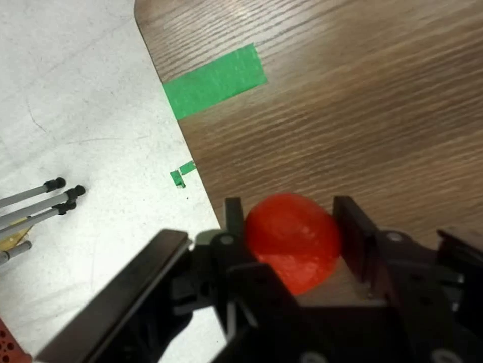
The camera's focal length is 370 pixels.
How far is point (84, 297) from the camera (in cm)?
98.6
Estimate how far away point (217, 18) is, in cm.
21.1
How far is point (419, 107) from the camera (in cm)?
20.1
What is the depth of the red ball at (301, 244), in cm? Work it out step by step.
Physical size ≈ 4.2 cm
Edge pixels: (259, 202), (331, 274)
Apparent size = √((331 - 259)² + (274 - 202)²) = 102 px
Distance from the camera = focal length · physical size / apparent size = 370 · 4.2 / 102 = 15.2 cm
